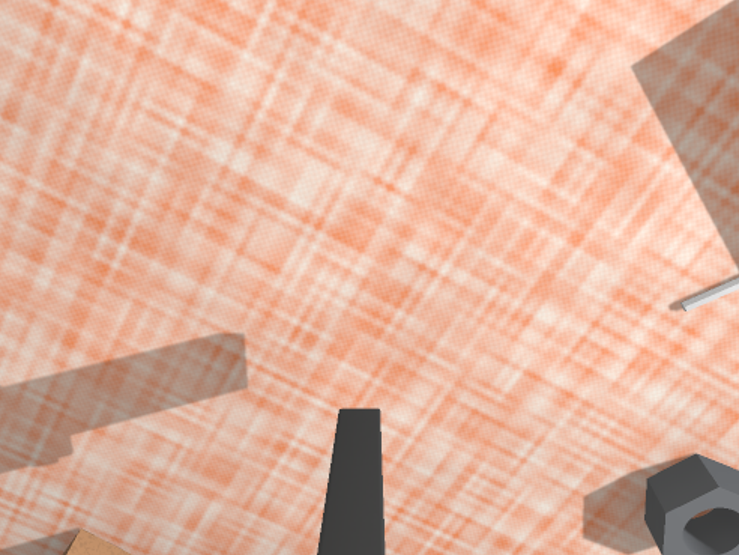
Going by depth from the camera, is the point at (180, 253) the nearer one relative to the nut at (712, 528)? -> Yes.
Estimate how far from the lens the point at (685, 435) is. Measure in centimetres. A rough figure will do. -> 23 centimetres.
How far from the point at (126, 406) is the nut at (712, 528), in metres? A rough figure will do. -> 0.21 metres.
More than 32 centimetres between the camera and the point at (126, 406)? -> No.
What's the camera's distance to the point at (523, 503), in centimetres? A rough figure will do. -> 24 centimetres.
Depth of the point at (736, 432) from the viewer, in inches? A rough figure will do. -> 9 inches.
